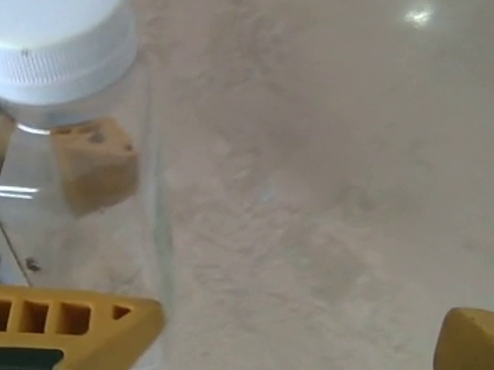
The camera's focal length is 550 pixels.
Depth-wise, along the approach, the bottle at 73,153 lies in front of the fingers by 0.062 m.
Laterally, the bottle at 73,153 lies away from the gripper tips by 0.031 m to the left.
